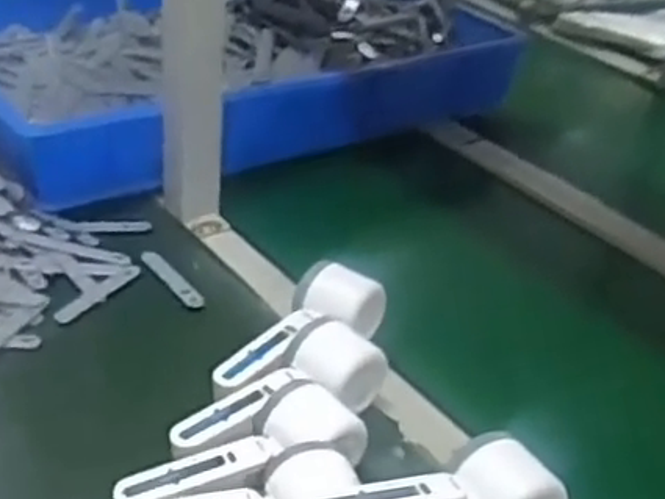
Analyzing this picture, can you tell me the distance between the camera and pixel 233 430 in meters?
0.634

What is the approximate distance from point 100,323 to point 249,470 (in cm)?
22.9

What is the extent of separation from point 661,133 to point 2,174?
2.677 ft

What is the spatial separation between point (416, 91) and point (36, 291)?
47.8 centimetres

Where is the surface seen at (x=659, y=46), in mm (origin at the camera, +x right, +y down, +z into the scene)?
(396, -249, 1294)

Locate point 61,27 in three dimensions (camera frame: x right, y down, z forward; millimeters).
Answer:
(-301, -248, 1085)

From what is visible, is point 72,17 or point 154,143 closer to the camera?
point 154,143

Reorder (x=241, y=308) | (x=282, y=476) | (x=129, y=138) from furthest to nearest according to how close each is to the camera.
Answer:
1. (x=129, y=138)
2. (x=241, y=308)
3. (x=282, y=476)

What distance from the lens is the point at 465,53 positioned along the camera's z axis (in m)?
1.108

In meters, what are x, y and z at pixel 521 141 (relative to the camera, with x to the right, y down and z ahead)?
(0.271, -0.157, 1.504)

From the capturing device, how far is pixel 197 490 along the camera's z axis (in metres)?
0.592

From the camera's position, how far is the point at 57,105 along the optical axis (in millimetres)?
955

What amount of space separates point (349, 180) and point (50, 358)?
42.7cm

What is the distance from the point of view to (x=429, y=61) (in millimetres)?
1065

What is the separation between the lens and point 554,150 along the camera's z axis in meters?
1.458

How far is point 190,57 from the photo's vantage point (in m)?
0.832

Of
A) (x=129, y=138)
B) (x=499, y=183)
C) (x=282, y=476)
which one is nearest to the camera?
(x=282, y=476)

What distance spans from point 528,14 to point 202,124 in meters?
0.729

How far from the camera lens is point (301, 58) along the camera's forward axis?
102.3 cm

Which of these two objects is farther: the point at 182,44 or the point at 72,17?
the point at 72,17

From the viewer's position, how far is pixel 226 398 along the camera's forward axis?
0.660 meters
